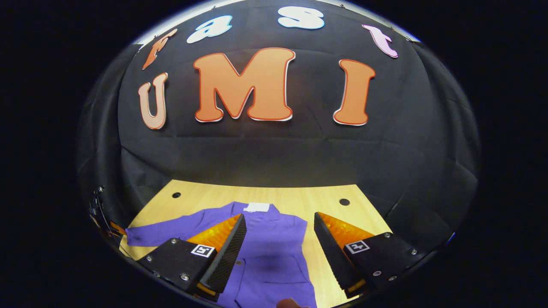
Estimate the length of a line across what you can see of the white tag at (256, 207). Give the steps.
Actual span: about 9.0 cm
Opposite edges: (246, 207), (269, 207)
Span in the image = 269 - 246 = 23 px
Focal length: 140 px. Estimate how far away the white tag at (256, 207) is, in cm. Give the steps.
Depth = focal length * actual span / span in the image = 140 * 9.0 / 23 = 54.8 cm
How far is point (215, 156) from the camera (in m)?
0.547
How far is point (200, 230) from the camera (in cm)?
36.4
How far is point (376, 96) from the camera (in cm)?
36.8
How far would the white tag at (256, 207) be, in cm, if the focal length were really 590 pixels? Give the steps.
Depth = focal length * actual span / span in the image = 590 * 9.0 / 23 = 230.9 cm
